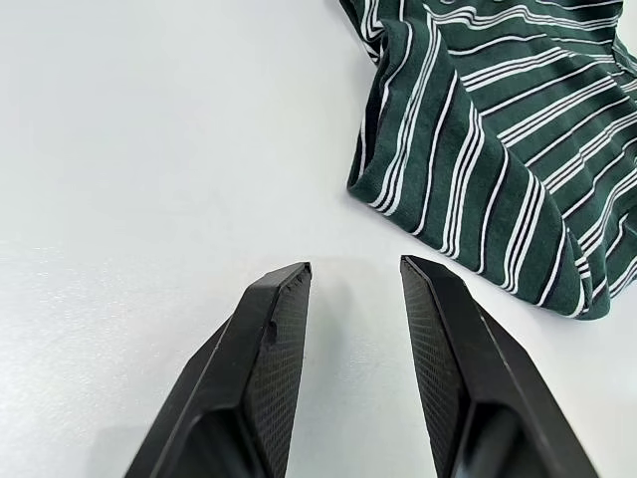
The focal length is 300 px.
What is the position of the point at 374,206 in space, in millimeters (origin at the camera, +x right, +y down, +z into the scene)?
(23, -24, 150)

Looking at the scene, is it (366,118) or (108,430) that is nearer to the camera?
(108,430)

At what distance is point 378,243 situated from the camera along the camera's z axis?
0.156m

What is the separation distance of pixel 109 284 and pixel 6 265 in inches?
1.11

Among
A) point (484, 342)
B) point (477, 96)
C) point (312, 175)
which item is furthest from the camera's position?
point (477, 96)

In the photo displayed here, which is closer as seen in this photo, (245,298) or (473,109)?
(245,298)

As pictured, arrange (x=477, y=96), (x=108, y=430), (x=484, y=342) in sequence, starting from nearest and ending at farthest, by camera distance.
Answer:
(x=484, y=342) → (x=108, y=430) → (x=477, y=96)

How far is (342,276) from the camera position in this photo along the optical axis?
13.9 centimetres

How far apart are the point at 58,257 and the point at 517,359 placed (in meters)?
0.132

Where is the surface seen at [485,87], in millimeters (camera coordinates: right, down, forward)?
(105, -114, 204)

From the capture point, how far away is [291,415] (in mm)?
78

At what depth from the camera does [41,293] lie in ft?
0.305

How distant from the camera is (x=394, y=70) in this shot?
0.157 m

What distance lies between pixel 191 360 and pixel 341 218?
0.336 ft

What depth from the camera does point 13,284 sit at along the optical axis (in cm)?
9.1

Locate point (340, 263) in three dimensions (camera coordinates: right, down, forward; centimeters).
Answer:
(0.6, 0.4, 14.1)

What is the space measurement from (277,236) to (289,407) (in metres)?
0.072

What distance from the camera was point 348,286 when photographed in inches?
5.46

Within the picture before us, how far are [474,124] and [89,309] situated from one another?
19.6 cm

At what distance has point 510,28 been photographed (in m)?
0.222

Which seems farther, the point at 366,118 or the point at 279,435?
the point at 366,118

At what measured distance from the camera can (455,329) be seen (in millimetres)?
62

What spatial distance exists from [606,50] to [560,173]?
19.2cm
